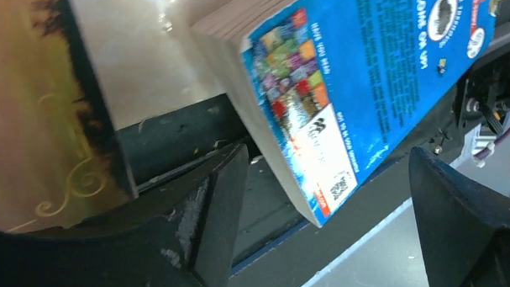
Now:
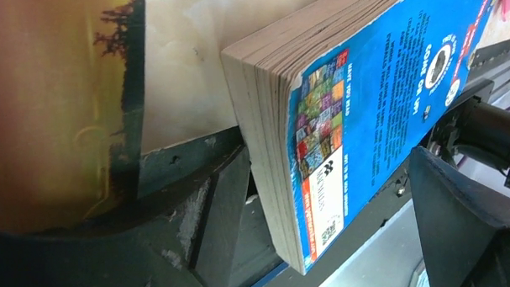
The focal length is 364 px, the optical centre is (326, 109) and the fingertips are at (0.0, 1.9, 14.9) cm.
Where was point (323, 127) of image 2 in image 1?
[299, 86]
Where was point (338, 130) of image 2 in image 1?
[320, 88]
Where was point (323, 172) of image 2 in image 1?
[313, 129]
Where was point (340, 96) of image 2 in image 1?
[312, 55]
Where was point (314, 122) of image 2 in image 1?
[287, 81]
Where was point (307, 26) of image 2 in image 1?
out of view
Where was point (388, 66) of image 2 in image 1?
[368, 21]
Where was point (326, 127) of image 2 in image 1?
[304, 86]
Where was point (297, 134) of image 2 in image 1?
[268, 93]
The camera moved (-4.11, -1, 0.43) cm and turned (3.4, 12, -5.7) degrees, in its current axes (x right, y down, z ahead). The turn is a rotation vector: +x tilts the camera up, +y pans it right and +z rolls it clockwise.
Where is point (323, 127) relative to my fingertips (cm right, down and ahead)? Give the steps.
Match in image 1: (299, 86)
Lens distortion: small
With the camera's turn undone = (299, 86) rotated by (-3.4, -12, 5.7) degrees = (222, 101)
Shift in x = 222 - 323 = -101 px
Pixels from centre = 222 - 326 = -104 px
Depth = (focal length * move right - pixels from centre * move ahead) / shift = (364 * (-4.11) - (-104) * 0.43) / (-101) = (-1496.04 - (-44.72)) / (-101) = -1451.32 / (-101) = 14.4 cm
Right of the camera = (x - centre x) * depth / focal length = (323 - 326) * 14.4 / 364 = -0.1 cm
Down from the camera = (y - centre y) * depth / focal length = (127 - 109) * 14.4 / 364 = 0.7 cm
From the fingertips = (right, down, depth) - fingertips = (-0.1, 0.7, 14.4) - (0.0, 1.9, 14.9) = (-0.1, -1.2, -0.5) cm
Between the fingers? maybe
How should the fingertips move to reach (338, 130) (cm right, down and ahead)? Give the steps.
Match in image 1: (320, 88)
Lens distortion: small
With the camera's turn undone = (320, 88) rotated by (-3.4, -12, 5.7) degrees = (244, 105)
Shift in x = 244 - 338 = -94 px
Pixels from centre = 244 - 326 = -82 px
Depth = (focal length * move right - pixels from centre * move ahead) / shift = (364 * (-4.11) - (-82) * 0.43) / (-94) = (-1496.04 - (-35.26)) / (-94) = -1460.78 / (-94) = 15.5 cm
Right of the camera = (x - centre x) * depth / focal length = (338 - 326) * 15.5 / 364 = 0.5 cm
Down from the camera = (y - centre y) * depth / focal length = (130 - 109) * 15.5 / 364 = 0.9 cm
From the fingertips = (right, down, depth) - fingertips = (0.5, 0.9, 15.5) - (0.0, 1.9, 14.9) = (0.5, -1.0, 0.6) cm
Between the fingers? maybe
